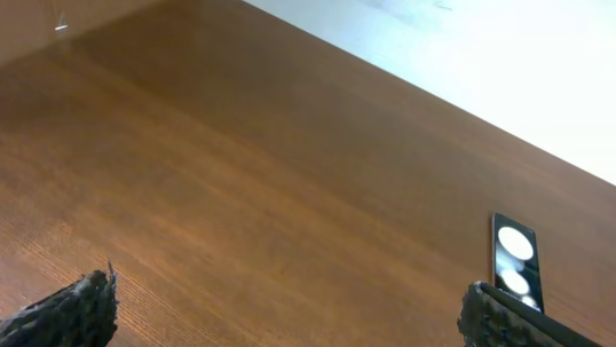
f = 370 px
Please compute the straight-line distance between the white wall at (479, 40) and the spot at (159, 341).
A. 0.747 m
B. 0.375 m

A. 0.747 m

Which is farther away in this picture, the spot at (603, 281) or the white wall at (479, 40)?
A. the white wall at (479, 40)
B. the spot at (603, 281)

A. the white wall at (479, 40)

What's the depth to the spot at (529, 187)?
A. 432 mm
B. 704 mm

B. 704 mm

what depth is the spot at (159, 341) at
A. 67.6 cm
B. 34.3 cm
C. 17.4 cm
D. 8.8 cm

B. 34.3 cm

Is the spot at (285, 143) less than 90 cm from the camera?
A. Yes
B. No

A. Yes

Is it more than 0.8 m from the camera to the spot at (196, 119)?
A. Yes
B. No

B. No

